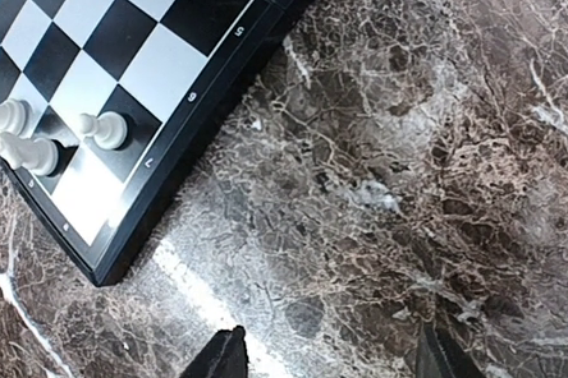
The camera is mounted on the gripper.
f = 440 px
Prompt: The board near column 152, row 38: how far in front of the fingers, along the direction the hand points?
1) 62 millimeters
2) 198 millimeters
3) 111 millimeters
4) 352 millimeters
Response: 3) 111 millimeters

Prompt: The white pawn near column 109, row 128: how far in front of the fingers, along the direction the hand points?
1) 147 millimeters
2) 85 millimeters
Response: 2) 85 millimeters

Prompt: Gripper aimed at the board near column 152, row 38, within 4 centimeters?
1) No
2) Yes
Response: 1) No

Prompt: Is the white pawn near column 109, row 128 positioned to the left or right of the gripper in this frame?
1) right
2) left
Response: 2) left

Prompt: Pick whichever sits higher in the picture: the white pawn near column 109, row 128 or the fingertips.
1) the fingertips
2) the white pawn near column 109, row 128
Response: 2) the white pawn near column 109, row 128

